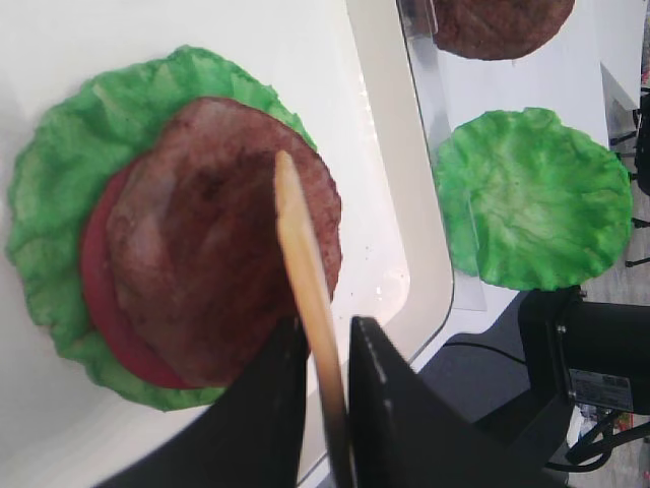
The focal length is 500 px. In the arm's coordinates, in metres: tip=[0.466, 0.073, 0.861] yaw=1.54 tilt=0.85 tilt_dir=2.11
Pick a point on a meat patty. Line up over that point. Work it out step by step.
Meat patty: pixel (218, 276)
Where the gripper would land: (236, 320)
Gap right in the picture ≈ -0.005 m
Gap up in the picture ≈ 0.014 m
Picture right, in the arm's axes = (cos(yaw), sin(yaw)) = (cos(1.54), sin(1.54)) = (0.031, 1.000)
Picture up, in the arm's axes = (-sin(yaw), cos(yaw)) = (-1.000, 0.031)
Move = gap right * picture right + gap up * picture up = -0.005 * (0.031, 1.000) + 0.014 * (-1.000, 0.031) = (-0.014, -0.005) m
Goal = tip + move = (0.466, 0.073) + (-0.014, -0.005) = (0.452, 0.068) m
Distance to move = sqrt((-0.014)^2 + (-0.005)^2) = 0.015 m
Lined up already (within 0.02 m)? 0.015 < 0.02, so yes
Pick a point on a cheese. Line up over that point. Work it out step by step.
Cheese: pixel (306, 295)
Where the gripper would land: (236, 320)
Gap right in the picture ≈ -0.014 m (measured parallel to the ground, though from here the point appears right of the landing spot)
Gap up in the picture ≈ 0.012 m
Picture right, in the arm's axes = (cos(yaw), sin(yaw)) = (cos(1.54), sin(1.54)) = (0.031, 1.000)
Picture up, in the arm's axes = (-sin(yaw), cos(yaw)) = (-1.000, 0.031)
Move = gap right * picture right + gap up * picture up = -0.014 * (0.031, 1.000) + 0.012 * (-1.000, 0.031) = (-0.012, -0.014) m
Goal = tip + move = (0.466, 0.073) + (-0.012, -0.014) = (0.454, 0.059) m
Distance to move = sqrt((-0.012)^2 + (-0.014)^2) = 0.018 m
Lined up already (within 0.02 m)? 0.018 < 0.02, so yes
